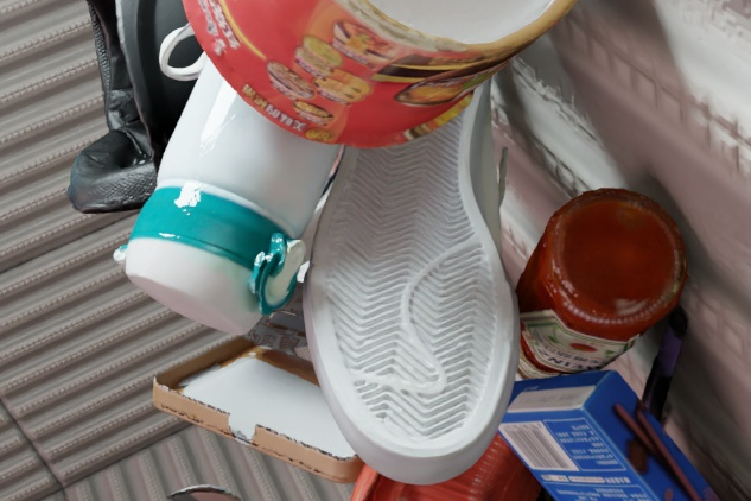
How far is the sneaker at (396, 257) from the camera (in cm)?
49.5
